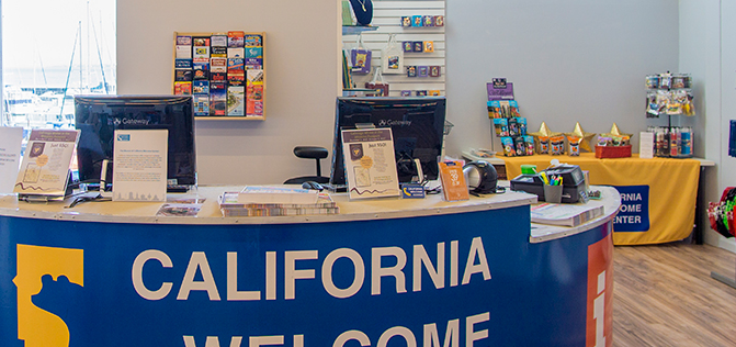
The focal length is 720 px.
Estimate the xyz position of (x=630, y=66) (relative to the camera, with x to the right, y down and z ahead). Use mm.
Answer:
(2581, -1053, 7622)

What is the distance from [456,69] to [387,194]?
4773mm

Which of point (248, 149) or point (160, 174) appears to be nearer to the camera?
point (160, 174)

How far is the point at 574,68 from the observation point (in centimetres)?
753

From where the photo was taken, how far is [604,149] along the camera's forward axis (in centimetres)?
704

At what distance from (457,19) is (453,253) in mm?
5174

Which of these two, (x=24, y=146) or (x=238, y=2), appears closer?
(x=24, y=146)

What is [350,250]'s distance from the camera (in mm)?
2328

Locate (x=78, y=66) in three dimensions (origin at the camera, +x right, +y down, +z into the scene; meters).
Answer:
(-2.06, -0.76, 5.01)

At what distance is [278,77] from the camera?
482 cm

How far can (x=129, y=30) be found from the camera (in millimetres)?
4689

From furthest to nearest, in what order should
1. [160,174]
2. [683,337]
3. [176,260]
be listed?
1. [683,337]
2. [160,174]
3. [176,260]

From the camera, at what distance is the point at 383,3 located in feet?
23.4

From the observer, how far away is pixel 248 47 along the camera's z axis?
15.5 feet

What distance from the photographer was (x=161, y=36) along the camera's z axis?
15.5ft

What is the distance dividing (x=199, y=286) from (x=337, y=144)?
3.84 feet

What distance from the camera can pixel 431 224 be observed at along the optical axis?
2442mm

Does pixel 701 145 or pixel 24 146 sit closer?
pixel 24 146

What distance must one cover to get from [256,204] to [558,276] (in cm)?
126

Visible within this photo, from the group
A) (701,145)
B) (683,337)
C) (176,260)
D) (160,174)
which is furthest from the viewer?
(701,145)

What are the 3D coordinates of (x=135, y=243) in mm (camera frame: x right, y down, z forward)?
(-738, 220, 2226)

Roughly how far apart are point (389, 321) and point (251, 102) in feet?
8.80

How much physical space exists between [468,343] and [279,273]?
0.73m
